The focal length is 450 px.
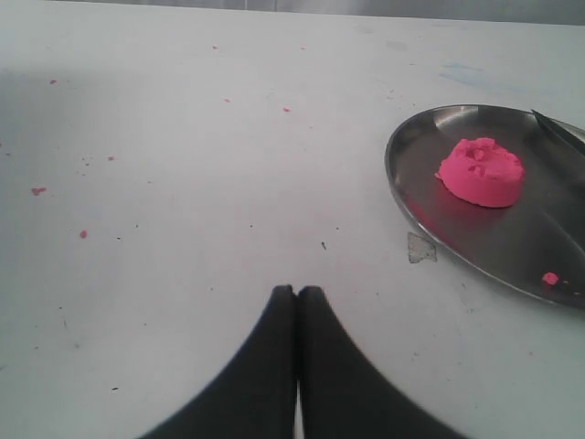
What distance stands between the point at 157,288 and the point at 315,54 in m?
0.389

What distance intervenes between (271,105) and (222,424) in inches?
16.66

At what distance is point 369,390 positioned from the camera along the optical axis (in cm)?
7.1

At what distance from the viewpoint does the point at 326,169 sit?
390 mm

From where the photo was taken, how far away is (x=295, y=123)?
1.453ft

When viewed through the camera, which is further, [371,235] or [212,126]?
[212,126]

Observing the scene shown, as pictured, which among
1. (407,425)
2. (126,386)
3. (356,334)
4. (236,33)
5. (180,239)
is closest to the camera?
(407,425)

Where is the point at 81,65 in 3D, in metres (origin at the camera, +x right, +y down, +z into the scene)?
(-0.226, -0.144, 0.490)

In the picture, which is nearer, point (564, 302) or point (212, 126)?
point (564, 302)

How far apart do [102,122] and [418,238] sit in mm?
294

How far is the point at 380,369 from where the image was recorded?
0.836 ft

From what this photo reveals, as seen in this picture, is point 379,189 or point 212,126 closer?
point 379,189

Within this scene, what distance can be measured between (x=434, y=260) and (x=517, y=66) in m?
0.406

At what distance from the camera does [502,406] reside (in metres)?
0.245

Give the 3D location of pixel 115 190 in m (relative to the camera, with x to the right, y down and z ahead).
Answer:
(-0.134, -0.006, 0.345)

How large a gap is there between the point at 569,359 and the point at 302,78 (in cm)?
37.4

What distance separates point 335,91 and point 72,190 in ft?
0.950

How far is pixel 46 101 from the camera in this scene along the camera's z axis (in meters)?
0.430

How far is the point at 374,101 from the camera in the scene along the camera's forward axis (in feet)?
1.621

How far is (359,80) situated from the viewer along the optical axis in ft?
1.735

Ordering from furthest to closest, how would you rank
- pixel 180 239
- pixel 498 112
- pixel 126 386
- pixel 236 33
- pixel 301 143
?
pixel 236 33, pixel 498 112, pixel 301 143, pixel 180 239, pixel 126 386

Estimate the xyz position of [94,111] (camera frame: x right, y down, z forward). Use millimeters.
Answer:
(-185, -82, 425)

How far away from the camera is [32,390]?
0.233 metres
